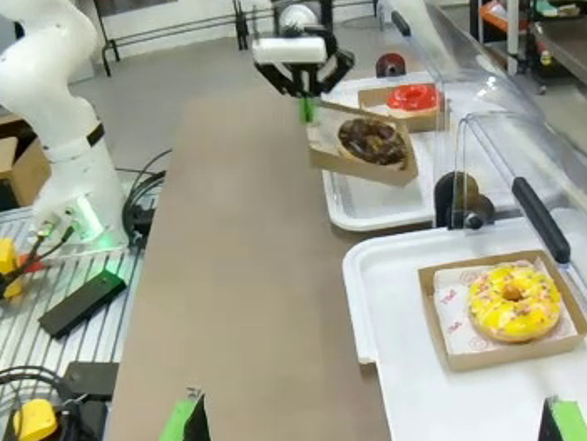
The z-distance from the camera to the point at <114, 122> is 3258 mm.
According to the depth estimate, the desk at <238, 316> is 666 mm from the camera.
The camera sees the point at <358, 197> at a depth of 803 mm.
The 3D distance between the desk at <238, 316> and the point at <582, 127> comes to 2401 mm.
